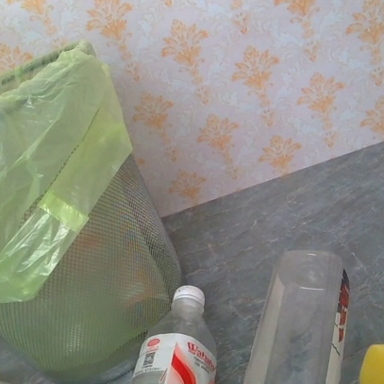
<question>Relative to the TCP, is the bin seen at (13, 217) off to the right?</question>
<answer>No.</answer>
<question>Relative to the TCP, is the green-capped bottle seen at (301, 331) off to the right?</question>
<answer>Yes.</answer>
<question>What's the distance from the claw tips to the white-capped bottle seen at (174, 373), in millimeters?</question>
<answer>Around 210 millimeters, I'd say.</answer>
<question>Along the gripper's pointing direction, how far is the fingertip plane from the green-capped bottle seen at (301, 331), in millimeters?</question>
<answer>About 141 millimeters, forward only.</answer>
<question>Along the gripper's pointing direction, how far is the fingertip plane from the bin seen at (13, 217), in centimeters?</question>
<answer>About 15.3 centimeters, forward only.</answer>
